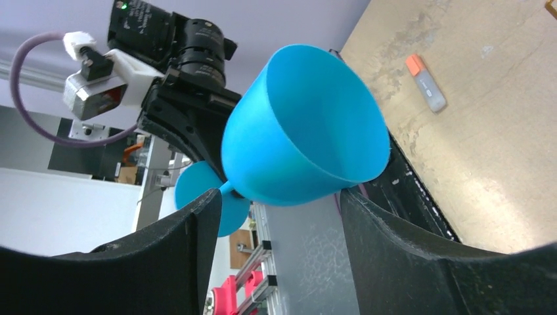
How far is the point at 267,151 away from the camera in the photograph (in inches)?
5.05

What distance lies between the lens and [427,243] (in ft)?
0.243

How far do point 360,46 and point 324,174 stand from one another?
0.601 m

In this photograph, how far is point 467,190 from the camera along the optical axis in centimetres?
37.0

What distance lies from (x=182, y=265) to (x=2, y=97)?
3.153ft

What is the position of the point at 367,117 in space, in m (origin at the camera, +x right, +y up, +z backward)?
(0.047, 0.025, -0.159)

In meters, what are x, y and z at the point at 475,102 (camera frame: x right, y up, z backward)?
(0.257, 0.080, -0.380)

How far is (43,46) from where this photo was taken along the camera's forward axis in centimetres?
62.0

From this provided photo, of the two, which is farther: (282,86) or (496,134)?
(496,134)

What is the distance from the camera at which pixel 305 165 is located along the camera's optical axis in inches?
4.74

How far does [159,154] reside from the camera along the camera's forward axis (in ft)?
3.686

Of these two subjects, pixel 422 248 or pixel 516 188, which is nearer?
pixel 422 248

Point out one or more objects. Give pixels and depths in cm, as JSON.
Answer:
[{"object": "bowl", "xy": [302, 125], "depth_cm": 17.1}, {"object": "orange-capped marker", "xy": [425, 82], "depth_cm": 44.3}]

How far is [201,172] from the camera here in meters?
0.268

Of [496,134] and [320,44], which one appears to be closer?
[496,134]

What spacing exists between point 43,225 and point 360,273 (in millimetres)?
2906

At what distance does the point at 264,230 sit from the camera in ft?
3.009

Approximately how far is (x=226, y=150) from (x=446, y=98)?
38.7cm
